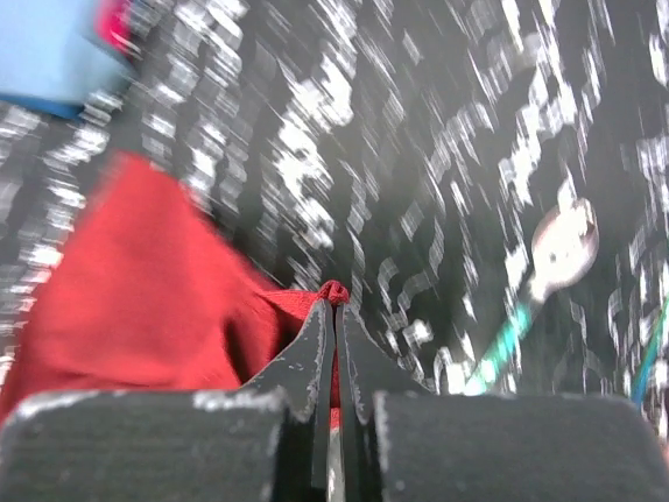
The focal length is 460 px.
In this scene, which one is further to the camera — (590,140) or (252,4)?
(252,4)

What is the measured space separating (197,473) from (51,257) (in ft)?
1.826

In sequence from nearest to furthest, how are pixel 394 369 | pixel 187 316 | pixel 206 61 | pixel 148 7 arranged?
pixel 394 369 < pixel 187 316 < pixel 206 61 < pixel 148 7

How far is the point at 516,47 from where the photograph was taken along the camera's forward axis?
1.454ft

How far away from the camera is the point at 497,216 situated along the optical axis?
1.344 ft

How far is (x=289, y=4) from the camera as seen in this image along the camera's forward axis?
0.512m

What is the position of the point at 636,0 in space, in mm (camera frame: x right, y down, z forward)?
(289, -239, 429)

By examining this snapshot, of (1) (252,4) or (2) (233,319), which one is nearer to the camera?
(2) (233,319)

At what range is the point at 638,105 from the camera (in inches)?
15.98

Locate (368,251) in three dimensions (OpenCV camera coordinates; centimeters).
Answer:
(3.2, 0.0, 42.7)

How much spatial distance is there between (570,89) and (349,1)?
0.249 m

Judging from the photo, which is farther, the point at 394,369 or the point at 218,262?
the point at 218,262

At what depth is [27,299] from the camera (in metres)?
0.493

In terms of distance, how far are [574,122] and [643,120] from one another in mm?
58

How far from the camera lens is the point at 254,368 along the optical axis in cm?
40.7

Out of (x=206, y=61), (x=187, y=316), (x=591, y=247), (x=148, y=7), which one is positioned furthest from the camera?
(x=148, y=7)

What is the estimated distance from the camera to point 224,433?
0.032m

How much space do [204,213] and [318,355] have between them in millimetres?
401

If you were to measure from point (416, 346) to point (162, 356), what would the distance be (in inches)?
9.19

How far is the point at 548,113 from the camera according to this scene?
0.422m

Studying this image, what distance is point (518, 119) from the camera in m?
0.426

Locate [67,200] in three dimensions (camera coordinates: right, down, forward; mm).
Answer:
(-300, -56, 513)

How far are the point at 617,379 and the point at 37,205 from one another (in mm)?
608
